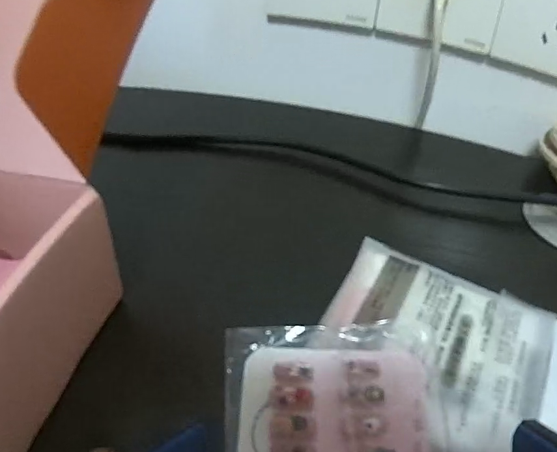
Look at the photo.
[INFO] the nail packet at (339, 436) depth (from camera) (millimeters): 146
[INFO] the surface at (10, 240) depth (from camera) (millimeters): 211
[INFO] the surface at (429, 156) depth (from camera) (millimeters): 319
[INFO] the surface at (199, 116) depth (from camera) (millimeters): 357
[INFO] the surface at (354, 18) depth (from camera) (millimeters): 335
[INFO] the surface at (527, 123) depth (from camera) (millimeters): 332
